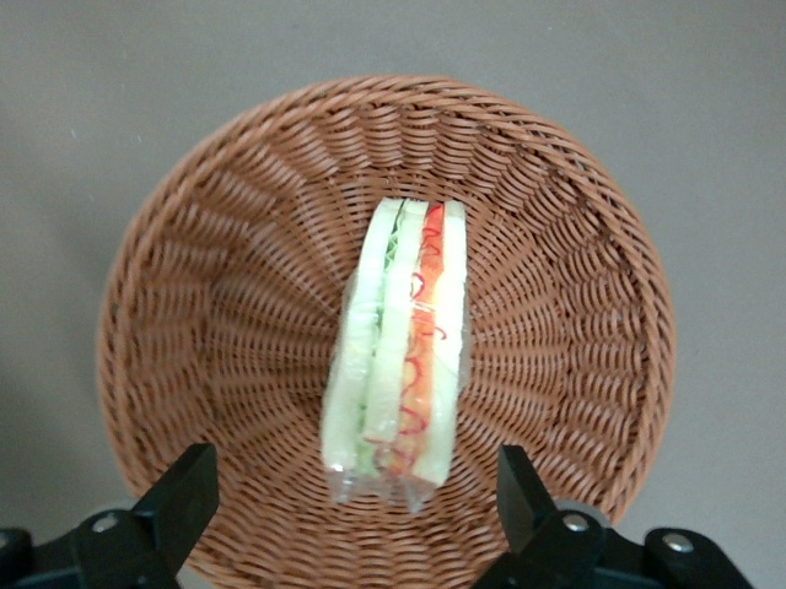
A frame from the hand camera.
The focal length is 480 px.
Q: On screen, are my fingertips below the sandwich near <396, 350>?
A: Yes.
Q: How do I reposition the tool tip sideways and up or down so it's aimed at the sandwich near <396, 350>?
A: Right: 1.2 cm and up: 2.7 cm.
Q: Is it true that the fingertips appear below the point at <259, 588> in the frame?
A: No.
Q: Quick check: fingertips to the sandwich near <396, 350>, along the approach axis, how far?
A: 3.5 cm.
